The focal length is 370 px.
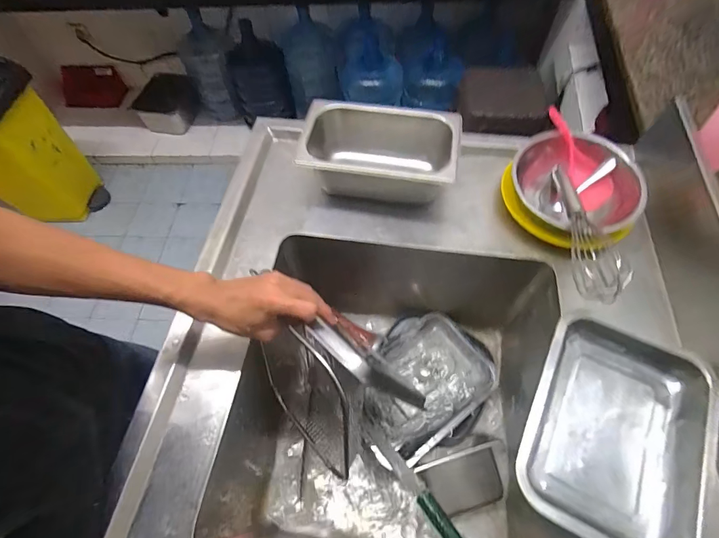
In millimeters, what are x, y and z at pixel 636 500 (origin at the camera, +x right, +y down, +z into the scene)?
(327, 274, 438)

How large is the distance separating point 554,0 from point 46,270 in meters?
1.679

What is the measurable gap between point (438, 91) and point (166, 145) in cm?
140.0

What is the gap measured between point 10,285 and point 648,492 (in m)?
0.723

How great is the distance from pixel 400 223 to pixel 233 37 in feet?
4.853

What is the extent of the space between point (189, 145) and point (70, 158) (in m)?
0.527

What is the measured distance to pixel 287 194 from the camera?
0.702m

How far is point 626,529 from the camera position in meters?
0.420

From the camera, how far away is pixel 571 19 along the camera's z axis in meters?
1.193

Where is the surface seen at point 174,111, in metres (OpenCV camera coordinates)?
(-0.920, -0.785, 1.844)

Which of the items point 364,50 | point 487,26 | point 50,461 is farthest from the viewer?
point 364,50

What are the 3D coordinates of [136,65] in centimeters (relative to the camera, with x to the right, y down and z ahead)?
(-118.5, -108.3, 197.1)

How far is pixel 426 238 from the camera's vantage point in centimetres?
63.2

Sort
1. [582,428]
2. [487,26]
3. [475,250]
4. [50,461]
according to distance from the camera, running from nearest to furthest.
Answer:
[50,461]
[582,428]
[475,250]
[487,26]

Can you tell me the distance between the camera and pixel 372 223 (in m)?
0.650

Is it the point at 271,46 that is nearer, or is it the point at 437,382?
the point at 437,382

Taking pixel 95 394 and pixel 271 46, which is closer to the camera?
pixel 95 394

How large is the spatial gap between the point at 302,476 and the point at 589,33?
4.712 feet

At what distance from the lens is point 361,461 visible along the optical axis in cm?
73.3

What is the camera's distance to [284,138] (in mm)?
762

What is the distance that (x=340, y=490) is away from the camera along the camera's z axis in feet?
2.330

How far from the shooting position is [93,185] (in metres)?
1.752

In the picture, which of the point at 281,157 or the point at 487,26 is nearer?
the point at 281,157
